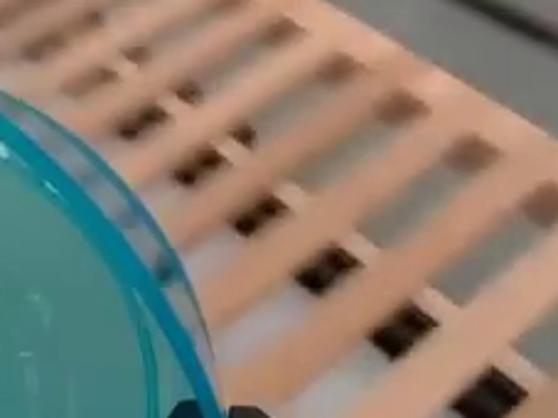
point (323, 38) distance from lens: 28.2 centimeters
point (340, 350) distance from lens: 20.7 centimeters
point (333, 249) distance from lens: 23.2 centimeters
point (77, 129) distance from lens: 24.8 centimeters
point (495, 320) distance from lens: 21.6 centimeters
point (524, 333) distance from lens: 21.8 centimeters
